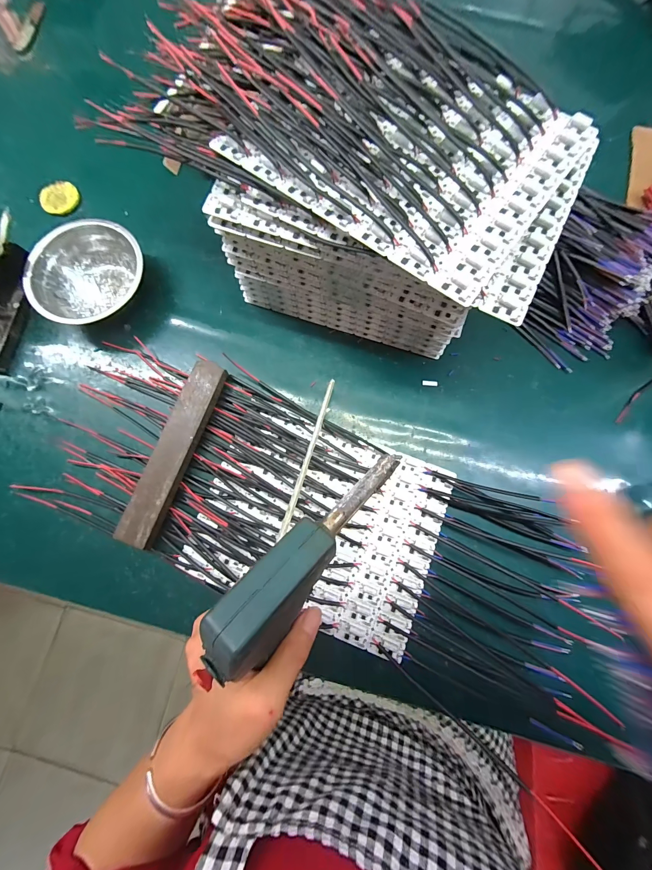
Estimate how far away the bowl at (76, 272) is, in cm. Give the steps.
Edges: (23, 272), (143, 271)
Physical span ≈ 14.2 cm
Span in pixels = √((143 − 23)² + (272 − 271)²) = 120 px
Focal length ≈ 310 px
Distance = focal length × physical span ÷ span in pixels = 310 × 14.2 ÷ 120 = 36.7 cm
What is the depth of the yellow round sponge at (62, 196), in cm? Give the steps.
Edges: (38, 198), (81, 198)
Physical span ≈ 5.6 cm
Span in pixels = 81 − 38 = 43 px
Distance = focal length × physical span ÷ span in pixels = 310 × 5.6 ÷ 43 = 40.4 cm
